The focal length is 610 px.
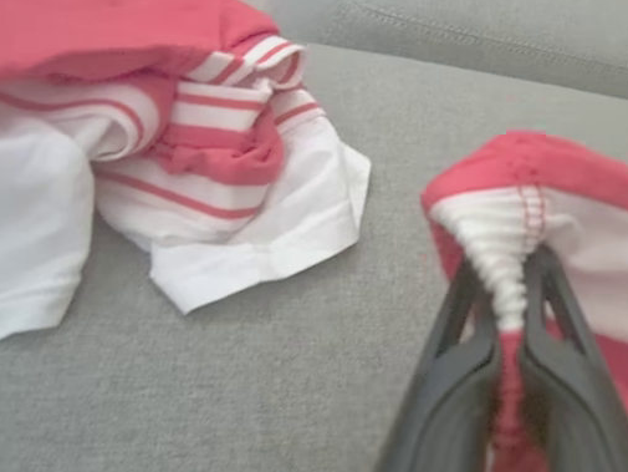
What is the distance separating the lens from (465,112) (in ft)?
1.157

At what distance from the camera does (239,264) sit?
23.6 centimetres

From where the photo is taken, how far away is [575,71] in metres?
0.569

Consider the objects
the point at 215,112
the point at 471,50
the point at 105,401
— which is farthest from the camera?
the point at 471,50

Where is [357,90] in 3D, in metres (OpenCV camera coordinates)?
(0.023, -0.084, 0.355)

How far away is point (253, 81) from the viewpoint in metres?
0.253

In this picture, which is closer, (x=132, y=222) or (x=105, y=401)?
(x=105, y=401)

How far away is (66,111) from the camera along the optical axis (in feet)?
0.746

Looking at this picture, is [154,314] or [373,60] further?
[373,60]

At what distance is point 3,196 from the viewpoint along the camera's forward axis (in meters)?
0.220

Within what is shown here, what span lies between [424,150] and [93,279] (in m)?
0.161

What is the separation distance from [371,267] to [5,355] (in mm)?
120

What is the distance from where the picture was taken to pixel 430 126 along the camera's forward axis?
1.104 ft

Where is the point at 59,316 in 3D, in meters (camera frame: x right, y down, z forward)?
(-0.078, 0.024, 0.228)

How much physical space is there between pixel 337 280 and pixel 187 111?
85mm

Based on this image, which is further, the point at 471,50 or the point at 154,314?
the point at 471,50

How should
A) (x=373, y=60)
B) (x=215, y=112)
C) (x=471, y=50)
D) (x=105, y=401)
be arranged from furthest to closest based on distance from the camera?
(x=471, y=50), (x=373, y=60), (x=215, y=112), (x=105, y=401)

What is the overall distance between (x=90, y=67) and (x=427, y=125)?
0.564 ft

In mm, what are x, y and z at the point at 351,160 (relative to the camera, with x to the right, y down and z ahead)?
(16, -36, 294)

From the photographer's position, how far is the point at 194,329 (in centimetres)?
23.0

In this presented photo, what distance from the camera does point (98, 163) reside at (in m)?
0.255

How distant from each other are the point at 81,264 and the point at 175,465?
74 mm

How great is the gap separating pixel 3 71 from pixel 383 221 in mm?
144
